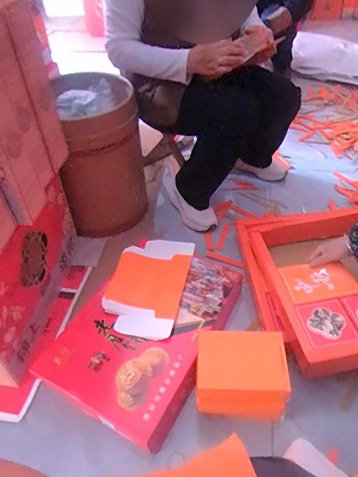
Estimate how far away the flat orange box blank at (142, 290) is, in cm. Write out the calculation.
Edges: (158, 239), (132, 336)
True span ≈ 26.9 cm
Span in the image = sqrt((158 - 132)^2 + (336 - 239)^2) = 100 px
Focal length ≈ 380 px
Distance = focal length * true span / span in the image = 380 * 26.9 / 100 = 102.2 cm
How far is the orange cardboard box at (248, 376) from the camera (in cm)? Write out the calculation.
Edges: (196, 379), (290, 379)
True span ≈ 19.0 cm
Span in the image = 290 - 196 = 94 px
Distance = focal length * true span / span in the image = 380 * 19.0 / 94 = 76.8 cm
